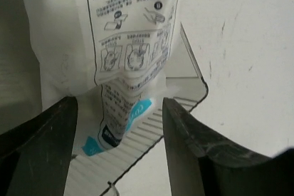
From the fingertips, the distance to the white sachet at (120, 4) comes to 62 mm.
